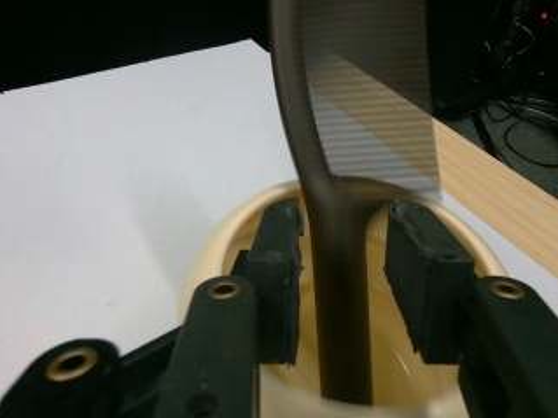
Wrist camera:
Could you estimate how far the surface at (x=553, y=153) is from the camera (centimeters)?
I'd say 135 centimeters.
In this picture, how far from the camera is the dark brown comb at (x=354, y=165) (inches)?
Close to 4 inches.
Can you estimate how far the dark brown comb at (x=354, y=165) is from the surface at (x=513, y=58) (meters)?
Somewhere around 1.86 meters.
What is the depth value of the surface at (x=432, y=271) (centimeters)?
Depth: 7 centimeters.
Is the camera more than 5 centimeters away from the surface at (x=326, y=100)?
yes
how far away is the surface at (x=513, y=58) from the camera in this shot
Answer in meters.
The depth is 1.54 meters.
